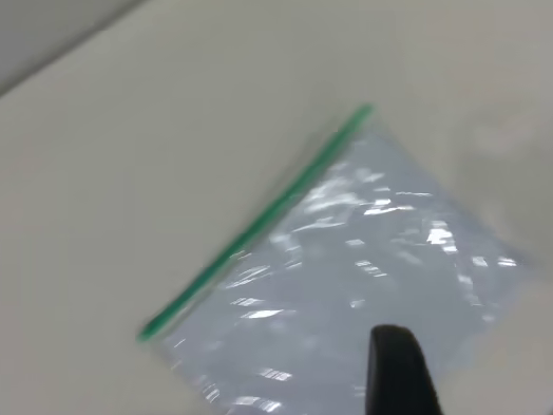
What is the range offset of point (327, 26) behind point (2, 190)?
3.7 in

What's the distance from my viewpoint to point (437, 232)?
25.9 in

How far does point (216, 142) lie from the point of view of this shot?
26.2 in

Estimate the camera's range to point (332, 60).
27.8 in

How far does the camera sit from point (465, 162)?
27.0 in

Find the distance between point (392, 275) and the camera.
25.2 in

